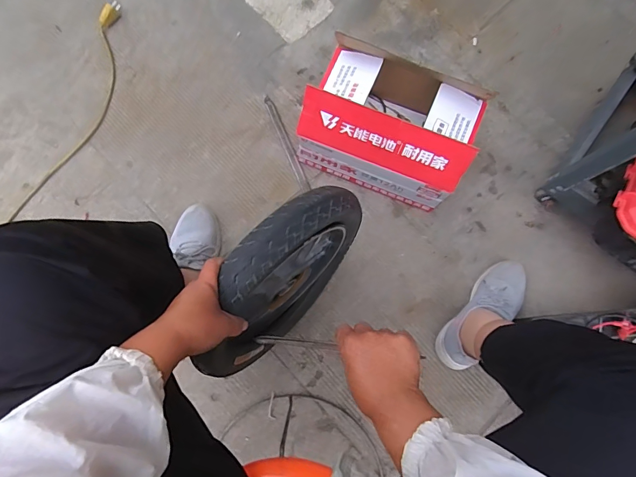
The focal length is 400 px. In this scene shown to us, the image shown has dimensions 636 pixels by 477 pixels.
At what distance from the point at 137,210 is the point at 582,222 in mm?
947

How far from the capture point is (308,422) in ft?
2.52

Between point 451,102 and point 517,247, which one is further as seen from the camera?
point 517,247

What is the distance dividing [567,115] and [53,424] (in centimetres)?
108.1

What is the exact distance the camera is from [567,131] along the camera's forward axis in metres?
0.91

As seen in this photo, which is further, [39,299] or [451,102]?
[451,102]

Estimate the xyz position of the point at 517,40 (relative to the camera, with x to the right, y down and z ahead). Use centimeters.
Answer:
(48.2, -47.7, 96.3)

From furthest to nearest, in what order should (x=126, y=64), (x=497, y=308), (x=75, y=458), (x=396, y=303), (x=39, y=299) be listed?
(x=126, y=64) → (x=396, y=303) → (x=497, y=308) → (x=39, y=299) → (x=75, y=458)

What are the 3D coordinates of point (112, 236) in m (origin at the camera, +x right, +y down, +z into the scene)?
(-0.265, -0.002, 0.514)

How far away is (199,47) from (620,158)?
2.900ft

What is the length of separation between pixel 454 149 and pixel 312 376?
500mm

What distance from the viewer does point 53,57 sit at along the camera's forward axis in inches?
36.77

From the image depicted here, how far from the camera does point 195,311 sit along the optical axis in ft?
1.36

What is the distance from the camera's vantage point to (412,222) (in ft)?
2.85

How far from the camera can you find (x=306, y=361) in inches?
31.18

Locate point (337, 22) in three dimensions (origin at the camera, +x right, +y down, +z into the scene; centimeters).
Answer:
(4.7, -52.6, 97.1)

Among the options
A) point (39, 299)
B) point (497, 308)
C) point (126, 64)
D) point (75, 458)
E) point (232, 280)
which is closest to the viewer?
point (75, 458)

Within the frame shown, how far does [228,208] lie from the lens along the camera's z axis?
2.836 ft

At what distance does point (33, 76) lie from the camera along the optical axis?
0.92 m

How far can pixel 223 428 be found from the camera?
0.76 m

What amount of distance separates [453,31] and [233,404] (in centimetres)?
97.9

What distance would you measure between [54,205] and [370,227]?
26.79 inches
